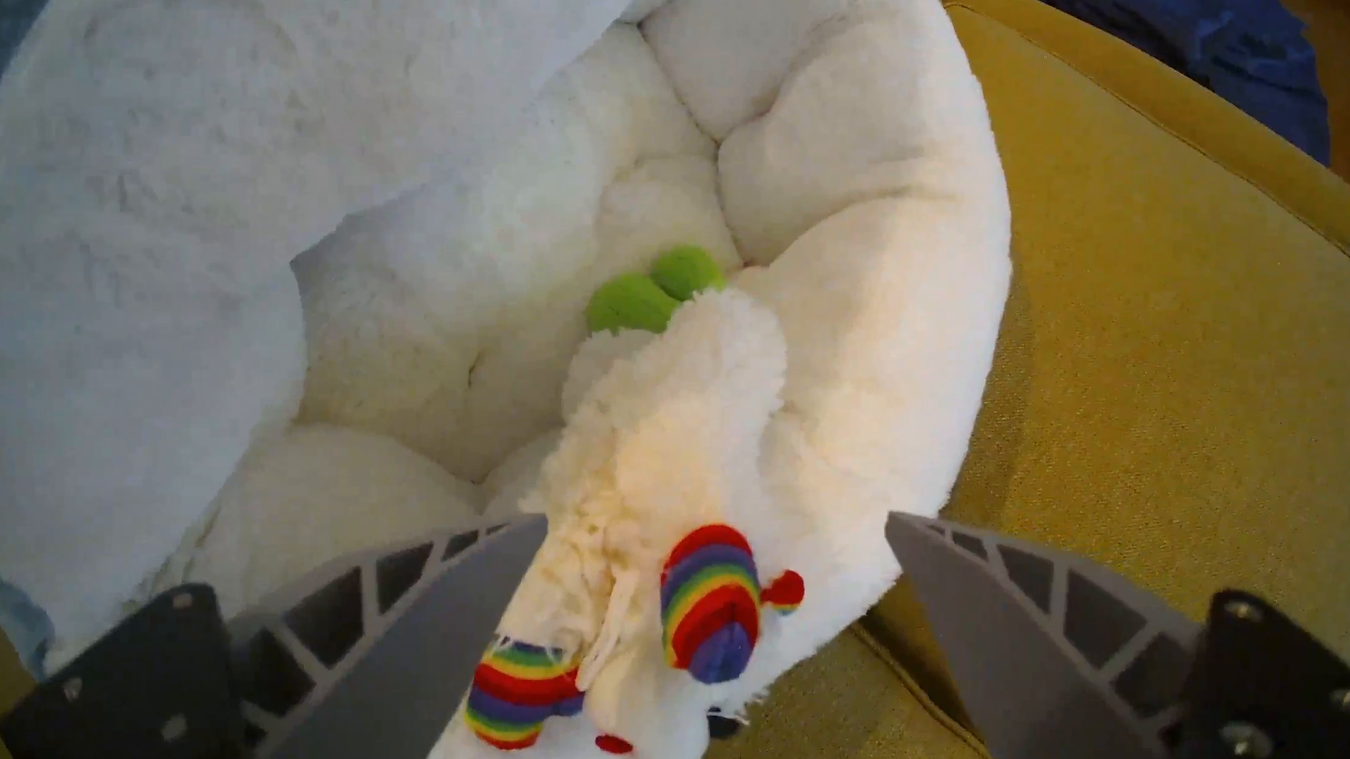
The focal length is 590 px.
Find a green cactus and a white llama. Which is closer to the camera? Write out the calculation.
Green cactus: at (653, 294), depth ~ 28.3 cm
White llama: at (678, 455), depth ~ 16.2 cm
Comparison: 16.2 < 28.3
Answer: white llama
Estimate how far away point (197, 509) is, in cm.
14.1
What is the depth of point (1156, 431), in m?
0.346
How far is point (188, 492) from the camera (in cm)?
13.7
